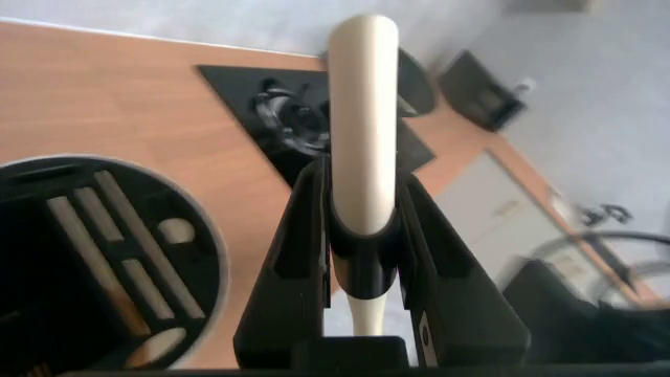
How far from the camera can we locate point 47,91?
0.43 m

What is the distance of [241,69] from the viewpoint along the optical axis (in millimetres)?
702

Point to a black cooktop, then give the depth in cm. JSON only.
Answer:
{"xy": [246, 89], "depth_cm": 67.8}

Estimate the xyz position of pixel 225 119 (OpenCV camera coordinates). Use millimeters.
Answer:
(-188, -125, 600)

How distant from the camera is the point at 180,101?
22.46 inches

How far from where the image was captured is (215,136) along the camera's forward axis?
22.25 inches

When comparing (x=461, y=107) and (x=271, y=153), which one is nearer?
(x=271, y=153)

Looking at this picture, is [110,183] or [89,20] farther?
[89,20]

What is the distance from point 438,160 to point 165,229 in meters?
0.91

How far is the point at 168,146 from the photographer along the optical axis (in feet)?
1.65

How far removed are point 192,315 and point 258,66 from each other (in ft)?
2.17

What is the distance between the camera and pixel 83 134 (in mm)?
431

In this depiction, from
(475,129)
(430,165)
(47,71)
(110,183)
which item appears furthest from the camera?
(475,129)

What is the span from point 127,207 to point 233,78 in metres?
0.54

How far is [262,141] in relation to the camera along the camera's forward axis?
60.9cm

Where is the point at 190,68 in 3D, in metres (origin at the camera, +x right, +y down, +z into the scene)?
(-0.259, -0.223, 0.620)

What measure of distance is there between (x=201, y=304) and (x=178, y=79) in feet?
1.69

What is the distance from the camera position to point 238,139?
585mm

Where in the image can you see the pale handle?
(362, 94)
